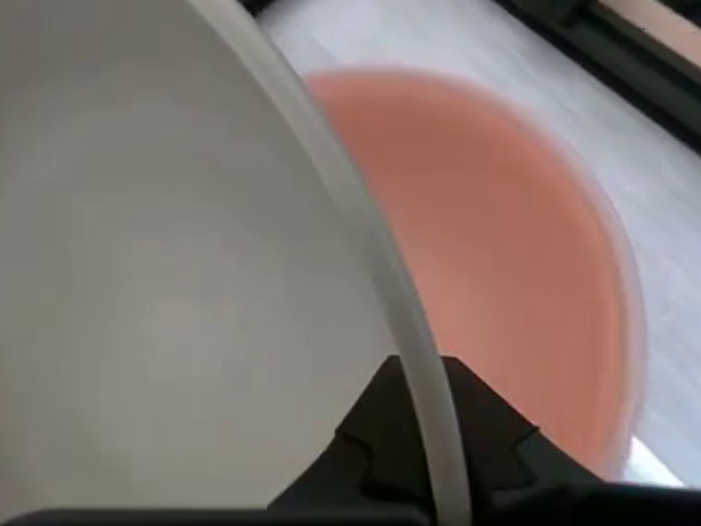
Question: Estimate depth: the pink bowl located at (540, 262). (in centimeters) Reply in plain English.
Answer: From the viewpoint of this photo, the pink bowl located at (540, 262) is 22.4 centimetres away.

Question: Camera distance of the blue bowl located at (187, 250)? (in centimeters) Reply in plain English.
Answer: I don't see a blue bowl.

